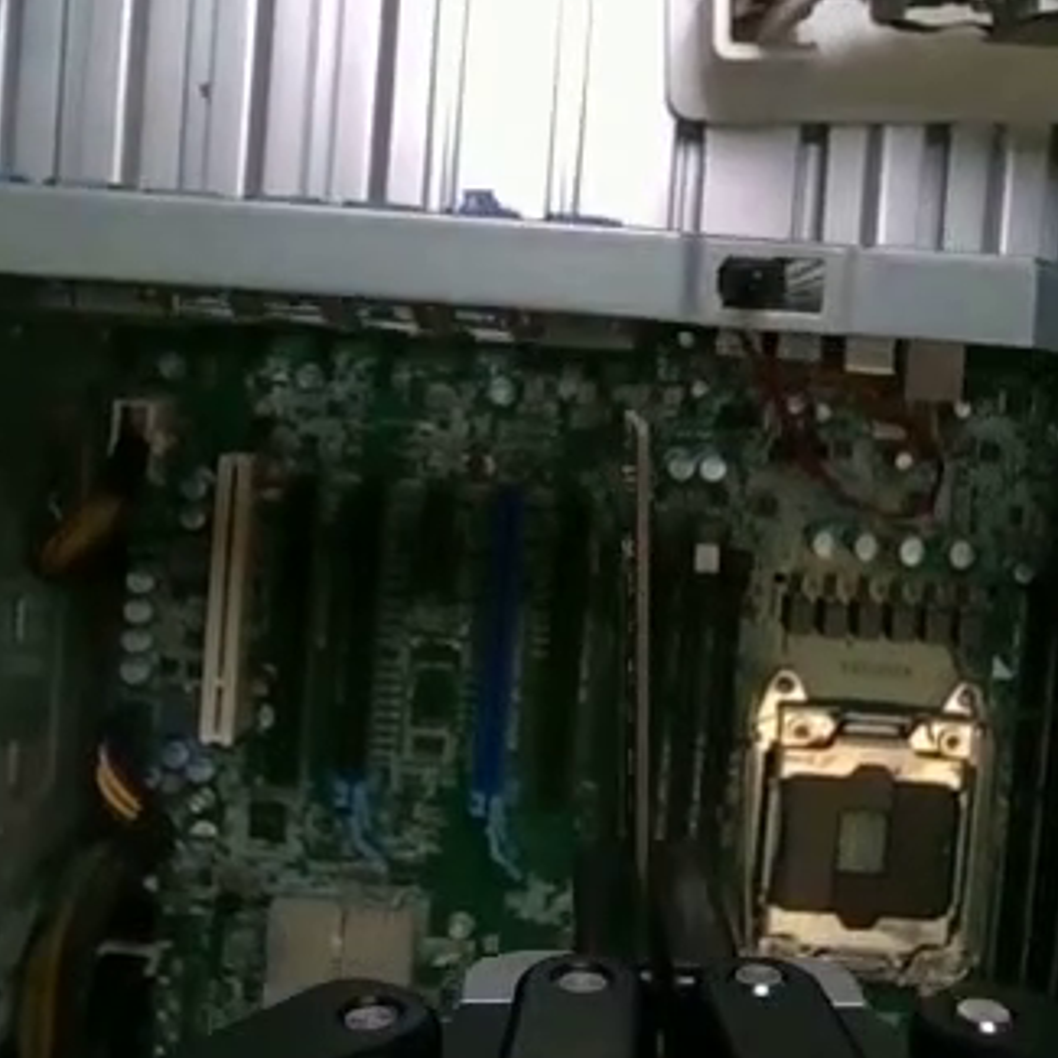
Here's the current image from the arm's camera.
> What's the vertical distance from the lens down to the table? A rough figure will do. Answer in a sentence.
The camera is 407 millimeters above the table.
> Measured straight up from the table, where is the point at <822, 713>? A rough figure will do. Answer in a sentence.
The point at <822, 713> is 18 millimeters above the table.
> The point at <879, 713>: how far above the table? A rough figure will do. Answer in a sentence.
Relative to the table, the height of the point at <879, 713> is 19 millimeters.
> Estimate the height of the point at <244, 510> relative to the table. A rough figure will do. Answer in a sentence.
Measured up from the table, the point at <244, 510> is at 28 millimeters.
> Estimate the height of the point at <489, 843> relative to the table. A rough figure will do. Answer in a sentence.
Measured up from the table, the point at <489, 843> is at 15 millimeters.
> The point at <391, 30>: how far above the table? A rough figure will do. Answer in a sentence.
Measured up from the table, the point at <391, 30> is at 0 millimeters.
